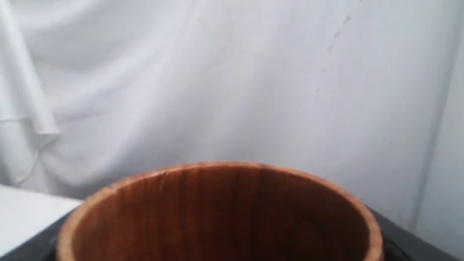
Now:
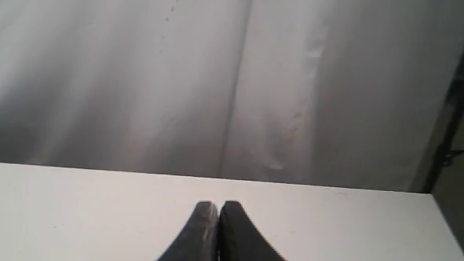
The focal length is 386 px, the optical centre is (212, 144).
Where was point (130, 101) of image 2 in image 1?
[278, 149]
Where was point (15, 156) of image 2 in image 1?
hidden
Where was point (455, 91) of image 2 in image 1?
out of view
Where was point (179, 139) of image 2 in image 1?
hidden
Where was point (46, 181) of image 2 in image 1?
hidden
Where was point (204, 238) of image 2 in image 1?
on the gripper
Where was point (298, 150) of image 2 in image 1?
out of view
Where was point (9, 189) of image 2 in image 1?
hidden
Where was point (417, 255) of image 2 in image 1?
out of view
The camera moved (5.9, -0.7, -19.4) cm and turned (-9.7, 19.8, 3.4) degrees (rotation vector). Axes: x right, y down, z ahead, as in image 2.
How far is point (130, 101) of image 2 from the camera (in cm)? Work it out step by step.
In image 1: (278, 149)
Lens distortion: small
Corrected for the turn = (278, 149) rotated by (9.7, -19.8, -3.4) degrees = (141, 83)
Shift in y = 83 - 101 = -18 px
Pixels from centre = 83 - 144 = -61 px
Depth = (focal length · move down - pixels from centre · move ahead) / shift = (386 · (-0.7) - (-61) · (-19.4)) / (-18) = (-270.2 - 1183.4) / (-18) = -1453.6 / (-18) = 80.8 cm
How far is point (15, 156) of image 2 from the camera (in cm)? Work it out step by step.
In image 1: hidden, so can't triangulate
Depth ≈ 89.0 cm
